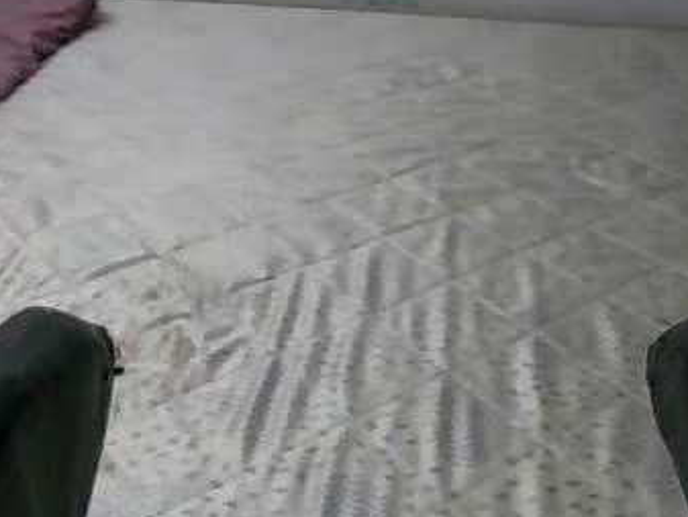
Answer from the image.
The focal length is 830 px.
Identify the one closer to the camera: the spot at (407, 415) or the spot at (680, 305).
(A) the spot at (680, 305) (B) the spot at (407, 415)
(B)

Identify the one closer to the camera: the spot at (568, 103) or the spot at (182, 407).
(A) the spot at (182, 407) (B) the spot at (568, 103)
(A)

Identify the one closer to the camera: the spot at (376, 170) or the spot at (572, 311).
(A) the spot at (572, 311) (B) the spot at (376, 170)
(A)

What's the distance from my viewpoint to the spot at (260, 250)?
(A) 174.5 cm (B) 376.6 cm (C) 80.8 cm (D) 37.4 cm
(C)

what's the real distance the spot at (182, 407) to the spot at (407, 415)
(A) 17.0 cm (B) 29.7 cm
(A)

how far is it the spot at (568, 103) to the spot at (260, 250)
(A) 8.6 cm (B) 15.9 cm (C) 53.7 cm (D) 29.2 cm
(C)

